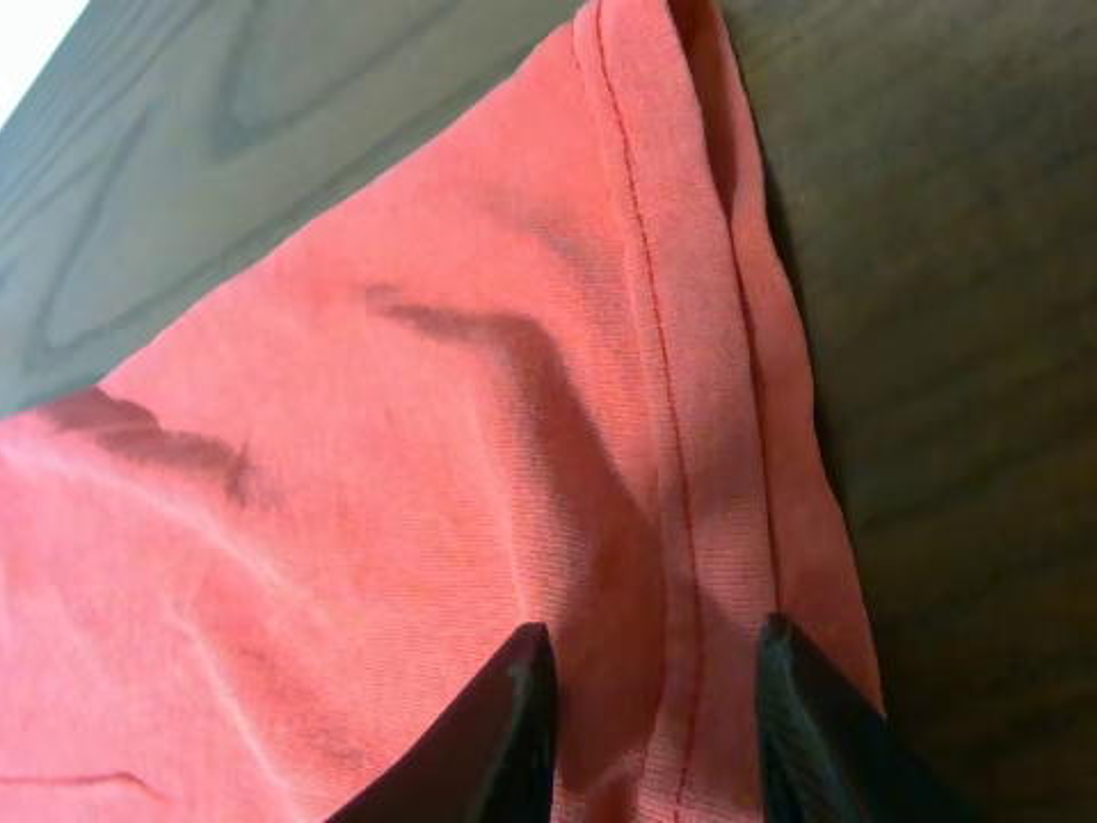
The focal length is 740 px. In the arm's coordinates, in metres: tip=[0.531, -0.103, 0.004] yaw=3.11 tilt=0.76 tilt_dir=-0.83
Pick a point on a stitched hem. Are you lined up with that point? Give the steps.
Stitched hem: pixel (693, 458)
Going straight down, the gripper lands at: (689, 664)
Gap right in the picture ≈ 0.001 m
Gap up in the picture ≈ 0.029 m
Picture right, in the arm's axes = (cos(yaw), sin(yaw)) = (cos(3.11), sin(3.11)) = (-1.000, 0.032)
Picture up, in the arm's axes = (-sin(yaw), cos(yaw)) = (-0.032, -1.000)
Move = gap right × picture right + gap up × picture up = 0.001 × (-1.000, 0.032) + 0.029 × (-0.032, -1.000) = (-0.002, -0.029) m
Goal = tip + move = (0.531, -0.103) + (-0.002, -0.029) = (0.529, -0.132) m
Length of the move = √((-0.002)² + (-0.029)²) = 0.029 m
Lined up (within 0.02 m)? 0.029 ≥ 0.02, so no
